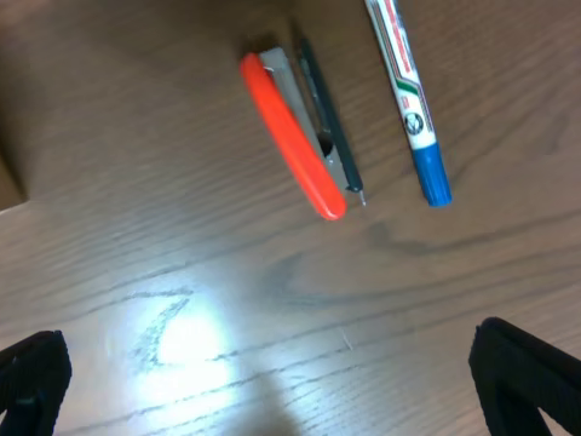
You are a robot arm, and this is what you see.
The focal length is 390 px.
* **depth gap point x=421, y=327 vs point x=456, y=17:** 3.8 centimetres
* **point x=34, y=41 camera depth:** 20.4 centimetres
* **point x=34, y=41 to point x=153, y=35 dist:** 6.5 centimetres
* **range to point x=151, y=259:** 23.9 centimetres
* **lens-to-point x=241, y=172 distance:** 23.8 centimetres
